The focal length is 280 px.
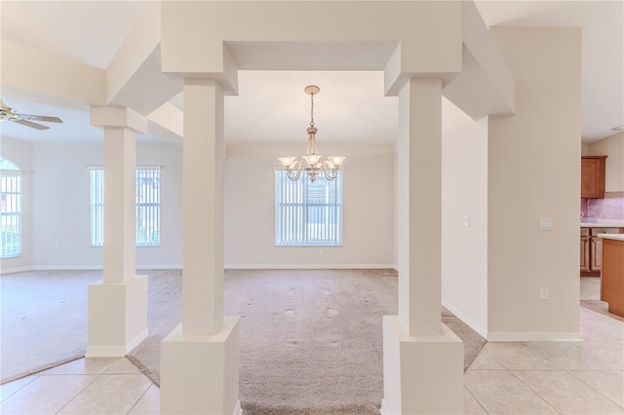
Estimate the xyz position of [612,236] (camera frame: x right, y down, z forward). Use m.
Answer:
(3.75, 0.36, 3.46)

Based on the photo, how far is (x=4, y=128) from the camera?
16.1 ft

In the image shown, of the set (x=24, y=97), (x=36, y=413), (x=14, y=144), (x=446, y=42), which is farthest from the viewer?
(x=14, y=144)

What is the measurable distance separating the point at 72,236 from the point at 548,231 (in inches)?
323

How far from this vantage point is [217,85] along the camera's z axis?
5.35 ft

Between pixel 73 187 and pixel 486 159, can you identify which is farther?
pixel 73 187

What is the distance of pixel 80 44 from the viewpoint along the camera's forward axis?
108 inches

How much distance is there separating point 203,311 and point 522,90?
347 cm

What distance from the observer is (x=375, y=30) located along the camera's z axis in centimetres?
154

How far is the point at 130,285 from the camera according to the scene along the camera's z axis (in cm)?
265

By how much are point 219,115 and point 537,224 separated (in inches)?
124

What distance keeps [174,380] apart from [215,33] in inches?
74.5

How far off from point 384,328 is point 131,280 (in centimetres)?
244

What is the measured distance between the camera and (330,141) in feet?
19.2

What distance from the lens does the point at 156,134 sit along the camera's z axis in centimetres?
403

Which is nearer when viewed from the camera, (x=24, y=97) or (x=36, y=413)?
(x=36, y=413)

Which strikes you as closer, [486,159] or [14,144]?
[486,159]

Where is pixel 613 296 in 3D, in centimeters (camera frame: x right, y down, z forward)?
(381, 113, 351)

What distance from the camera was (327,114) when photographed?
4512 mm

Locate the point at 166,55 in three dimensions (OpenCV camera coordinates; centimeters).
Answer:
(-79, -82, 150)

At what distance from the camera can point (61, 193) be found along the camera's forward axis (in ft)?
19.6

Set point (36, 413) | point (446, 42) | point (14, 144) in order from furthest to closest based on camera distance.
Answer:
point (14, 144), point (36, 413), point (446, 42)

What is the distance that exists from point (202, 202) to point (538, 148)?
322 centimetres
